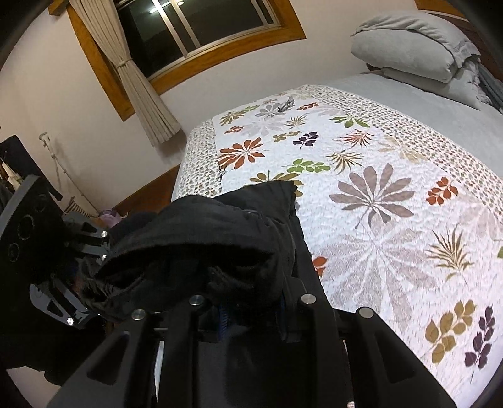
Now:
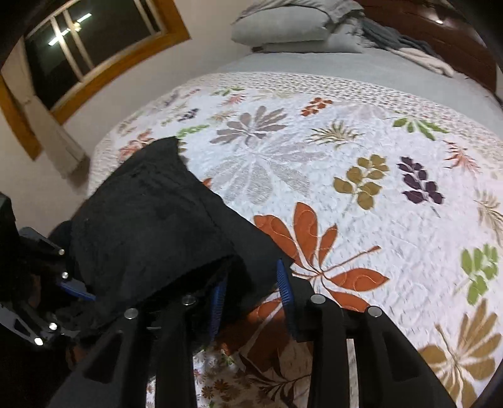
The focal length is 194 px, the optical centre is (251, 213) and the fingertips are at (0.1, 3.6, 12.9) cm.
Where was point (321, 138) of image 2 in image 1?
[439, 256]
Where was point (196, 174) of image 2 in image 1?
[309, 241]
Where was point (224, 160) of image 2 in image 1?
[343, 240]
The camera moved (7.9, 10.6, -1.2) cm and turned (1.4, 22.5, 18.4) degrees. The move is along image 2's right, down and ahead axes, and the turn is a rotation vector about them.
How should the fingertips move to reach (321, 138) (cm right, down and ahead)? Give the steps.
Same point in image 1: (439, 256)
Lens distortion: noticeable, but triangulation still works here
Without the rotation = (439, 256) rotated by (-1.4, -22.5, -18.4) degrees = (332, 213)
Disparity in y = 213 - 138 = 75 px
Pixels from centre = 213 - 213 = 0 px
Depth = (focal length * move down - pixels from centre * move ahead) / disparity = (194 * 10.6 - 0 * (-1.2)) / 75 = (2056.4 - 0) / 75 = 2056.4 / 75 = 27.4 cm
Right of the camera ≈ 11.1 cm
Down from the camera ≈ -11.9 cm
From the fingertips = (right, down, depth) - fingertips = (11.1, -11.9, 27.4) - (0.1, 3.6, 12.9) = (11.0, -15.5, 14.5) cm
Is that point where the fingertips would close? no
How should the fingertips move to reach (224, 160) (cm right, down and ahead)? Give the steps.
Same point in image 1: (343, 240)
Lens distortion: small
Without the rotation = (343, 240) rotated by (-1.4, -22.5, -18.4) degrees = (266, 226)
Disparity in y = 226 - 160 = 66 px
Pixels from centre = 226 - 213 = 13 px
Depth = (focal length * move down - pixels from centre * move ahead) / disparity = (194 * 10.6 - 13 * (-1.2)) / 66 = (2056.4 - (-15.6)) / 66 = 2072 / 66 = 31.4 cm
Right of the camera ≈ -4.5 cm
Down from the camera ≈ -8.9 cm
From the fingertips = (right, down, depth) - fingertips = (-4.5, -8.9, 31.4) - (0.1, 3.6, 12.9) = (-4.6, -12.5, 18.5) cm
Is that point where the fingertips would close? no
